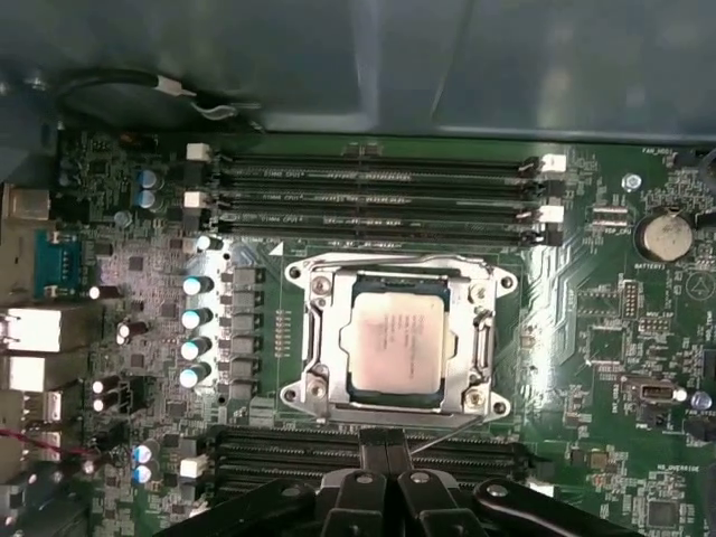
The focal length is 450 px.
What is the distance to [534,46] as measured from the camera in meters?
0.12

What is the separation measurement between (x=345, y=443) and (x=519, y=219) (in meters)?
0.12

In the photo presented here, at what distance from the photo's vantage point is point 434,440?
0.640 feet

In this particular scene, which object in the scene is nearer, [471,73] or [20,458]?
[471,73]

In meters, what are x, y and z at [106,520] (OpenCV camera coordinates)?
(-0.118, 0.117, 0.208)

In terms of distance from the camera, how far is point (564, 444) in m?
0.20

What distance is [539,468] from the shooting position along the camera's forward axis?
17.9 centimetres

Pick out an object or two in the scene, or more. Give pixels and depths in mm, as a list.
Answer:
- cpu (394, 341): 191 mm

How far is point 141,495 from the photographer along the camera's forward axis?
0.21 m

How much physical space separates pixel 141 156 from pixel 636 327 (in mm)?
237

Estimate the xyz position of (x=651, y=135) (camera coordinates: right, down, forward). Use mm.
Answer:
(126, -59, 187)

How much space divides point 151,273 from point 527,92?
17.3 cm

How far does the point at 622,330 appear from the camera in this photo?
0.639ft

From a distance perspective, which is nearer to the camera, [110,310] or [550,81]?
[550,81]

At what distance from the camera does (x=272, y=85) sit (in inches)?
6.22

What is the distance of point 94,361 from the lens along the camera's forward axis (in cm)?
20.6

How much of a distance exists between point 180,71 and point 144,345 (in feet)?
0.40
